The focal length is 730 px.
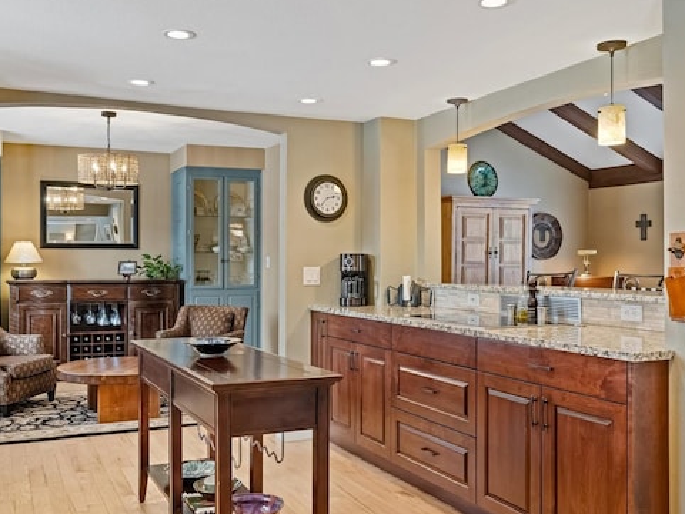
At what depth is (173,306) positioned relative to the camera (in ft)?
25.6

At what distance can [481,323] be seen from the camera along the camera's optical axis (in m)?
3.92

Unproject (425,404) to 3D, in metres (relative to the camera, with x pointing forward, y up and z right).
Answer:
(3.93, -0.79, 0.45)

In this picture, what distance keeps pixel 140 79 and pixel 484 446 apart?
2.74m

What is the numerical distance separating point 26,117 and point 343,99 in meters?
3.14

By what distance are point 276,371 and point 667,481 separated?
5.01 feet

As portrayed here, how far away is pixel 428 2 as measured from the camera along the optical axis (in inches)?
116

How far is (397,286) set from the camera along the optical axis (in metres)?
5.25

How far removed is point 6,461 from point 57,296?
3090 millimetres

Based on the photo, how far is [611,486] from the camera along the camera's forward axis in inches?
110

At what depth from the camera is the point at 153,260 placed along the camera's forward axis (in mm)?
8106

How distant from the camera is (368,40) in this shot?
346cm

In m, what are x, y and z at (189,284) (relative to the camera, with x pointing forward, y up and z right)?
(7.83, -0.30, -1.66)

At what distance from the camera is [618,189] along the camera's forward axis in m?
9.29

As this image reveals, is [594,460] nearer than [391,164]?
Yes

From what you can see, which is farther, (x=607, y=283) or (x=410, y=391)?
(x=607, y=283)

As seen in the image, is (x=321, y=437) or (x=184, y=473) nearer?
(x=321, y=437)

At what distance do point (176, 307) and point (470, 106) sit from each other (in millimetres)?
4319

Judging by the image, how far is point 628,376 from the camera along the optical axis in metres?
2.72

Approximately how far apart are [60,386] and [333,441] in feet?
10.9

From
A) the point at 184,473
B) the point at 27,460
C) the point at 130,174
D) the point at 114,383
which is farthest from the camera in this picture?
the point at 130,174

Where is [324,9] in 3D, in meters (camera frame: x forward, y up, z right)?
(3.02, 1.03, -0.07)

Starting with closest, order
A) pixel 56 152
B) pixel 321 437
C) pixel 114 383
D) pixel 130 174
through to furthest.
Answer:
pixel 321 437, pixel 114 383, pixel 130 174, pixel 56 152
